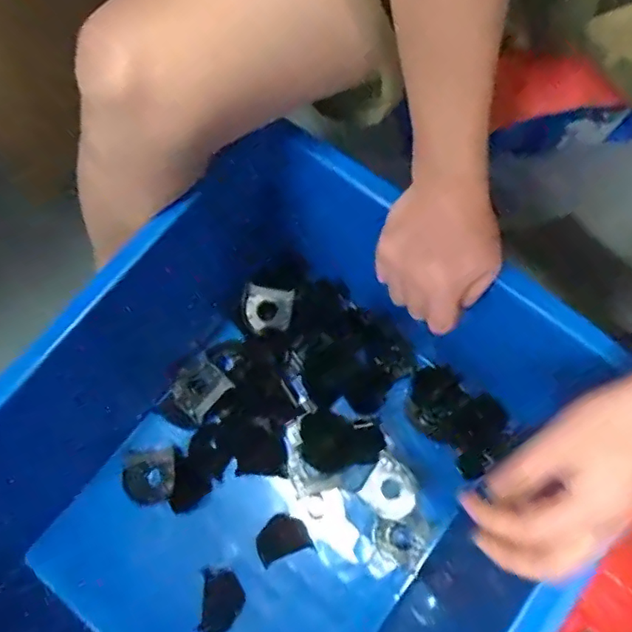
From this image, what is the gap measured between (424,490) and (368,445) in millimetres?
84

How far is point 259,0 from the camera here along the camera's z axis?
13.24 inches

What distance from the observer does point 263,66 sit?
36.9 cm

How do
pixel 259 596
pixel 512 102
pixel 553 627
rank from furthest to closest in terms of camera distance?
1. pixel 259 596
2. pixel 512 102
3. pixel 553 627

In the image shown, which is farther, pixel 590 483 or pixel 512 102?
pixel 512 102

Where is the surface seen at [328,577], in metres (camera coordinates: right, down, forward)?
(0.015, 0.302, 0.635)

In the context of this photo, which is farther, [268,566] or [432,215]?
[268,566]

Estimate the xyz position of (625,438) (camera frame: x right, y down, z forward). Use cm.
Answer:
(17.3, 6.8, 30.7)

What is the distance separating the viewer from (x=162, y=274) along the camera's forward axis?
0.618 metres

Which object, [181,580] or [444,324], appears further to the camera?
[181,580]

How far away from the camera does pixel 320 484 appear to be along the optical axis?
0.648 meters

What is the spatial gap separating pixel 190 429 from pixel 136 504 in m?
0.107

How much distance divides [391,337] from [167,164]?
40.4cm

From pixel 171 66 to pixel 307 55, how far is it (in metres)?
0.098

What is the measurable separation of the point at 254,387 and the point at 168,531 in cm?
19.4

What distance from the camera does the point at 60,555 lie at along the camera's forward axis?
25.19 inches

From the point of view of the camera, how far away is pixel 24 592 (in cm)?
64.2

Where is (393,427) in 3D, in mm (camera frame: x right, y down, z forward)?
(96, 137, 680)

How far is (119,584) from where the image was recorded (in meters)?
0.635

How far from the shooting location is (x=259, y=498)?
0.661 meters

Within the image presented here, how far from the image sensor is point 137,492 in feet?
2.136

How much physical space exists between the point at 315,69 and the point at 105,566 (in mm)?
584

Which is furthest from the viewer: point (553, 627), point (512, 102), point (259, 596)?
point (259, 596)
